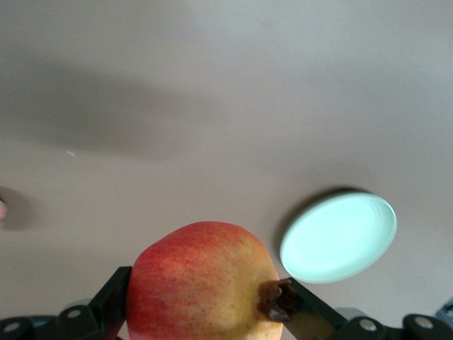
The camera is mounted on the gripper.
**Is the mint green plate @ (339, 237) further left than the gripper is?**
No.

**Please estimate the fingertips' distance from the red-orange pomegranate. Use centimeters.**
Approx. 4.7 cm.

**How far must you still advance to be level with the mint green plate? Use centimeters.**
Approx. 35.0 cm.

